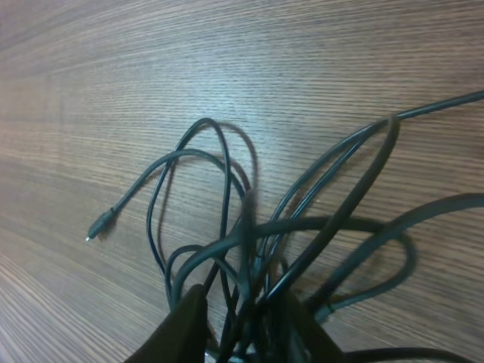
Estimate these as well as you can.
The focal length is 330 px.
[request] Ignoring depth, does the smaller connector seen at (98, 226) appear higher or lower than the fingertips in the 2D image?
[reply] higher
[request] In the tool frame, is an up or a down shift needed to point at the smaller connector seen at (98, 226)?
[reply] down
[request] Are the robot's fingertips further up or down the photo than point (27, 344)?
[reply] up
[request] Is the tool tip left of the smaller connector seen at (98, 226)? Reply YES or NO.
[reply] NO
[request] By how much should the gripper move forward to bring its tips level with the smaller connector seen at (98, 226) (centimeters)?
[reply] 16.6 centimeters
